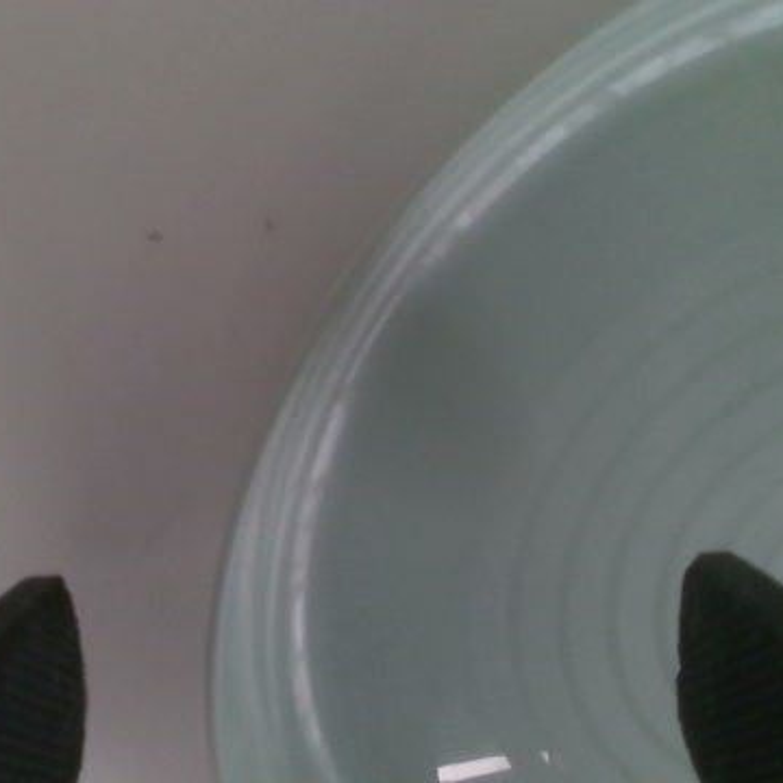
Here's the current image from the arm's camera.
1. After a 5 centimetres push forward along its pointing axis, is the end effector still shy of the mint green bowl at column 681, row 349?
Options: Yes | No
No
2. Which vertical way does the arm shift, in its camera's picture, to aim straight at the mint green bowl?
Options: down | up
up
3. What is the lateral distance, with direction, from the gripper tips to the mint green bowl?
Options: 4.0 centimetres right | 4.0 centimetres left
4.0 centimetres right
